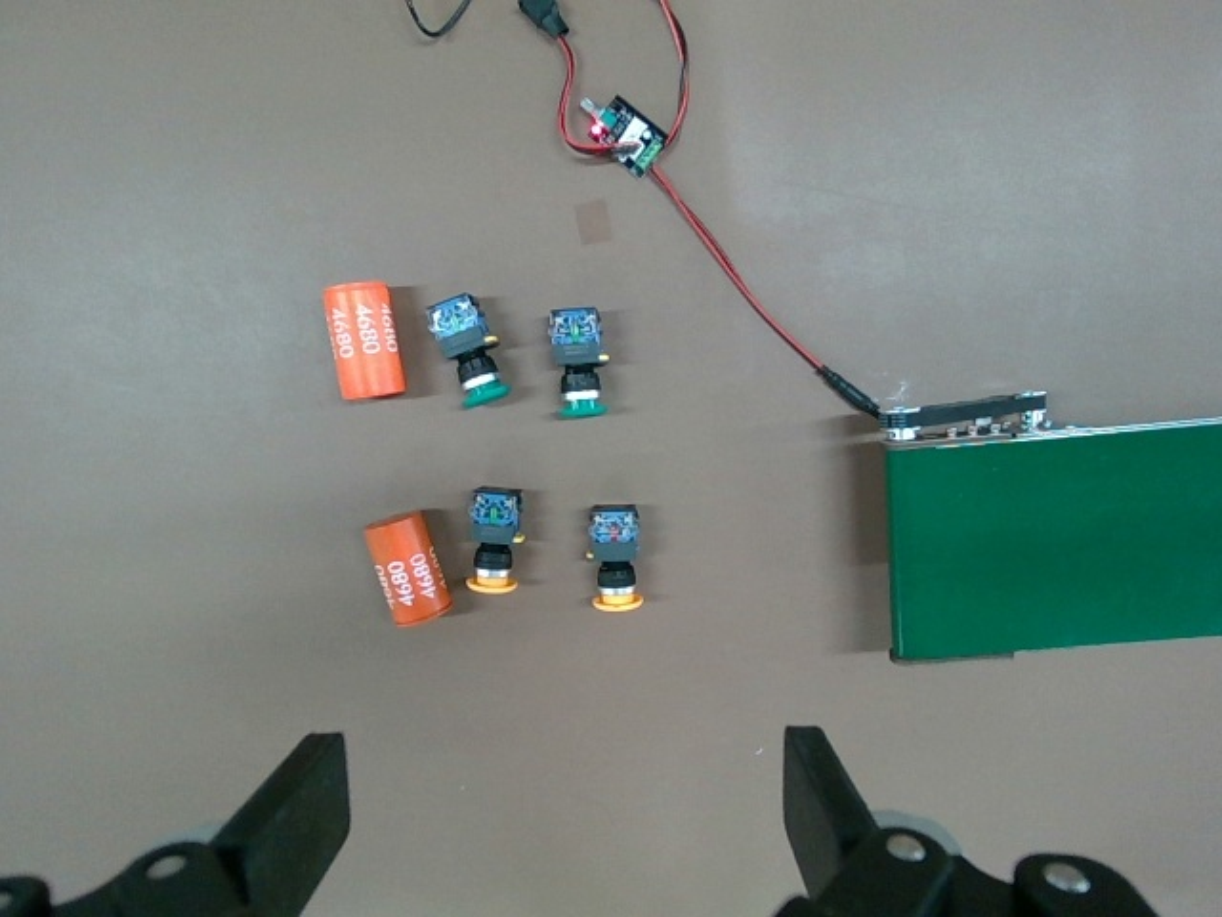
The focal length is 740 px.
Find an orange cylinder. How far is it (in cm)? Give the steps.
Location: (363, 339)
Endpoints: (353, 284), (375, 396)
Span in pixels = sqrt((375 - 353)^2 + (396 - 284)^2) = 114 px
Actual span: about 8.1 cm
Distance = focal length * actual span / span in pixels = 740 * 8.1 / 114 = 52.6 cm
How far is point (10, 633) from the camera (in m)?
0.618
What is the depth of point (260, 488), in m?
0.590
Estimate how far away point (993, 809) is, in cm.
60.4
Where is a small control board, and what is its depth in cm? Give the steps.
Location: (621, 125)
Endpoints: (585, 100), (656, 159)
Span in pixels = sqrt((656 - 585)^2 + (159 - 100)^2) = 92 px
Actual span: about 6.6 cm
Distance = focal length * actual span / span in pixels = 740 * 6.6 / 92 = 53.1 cm
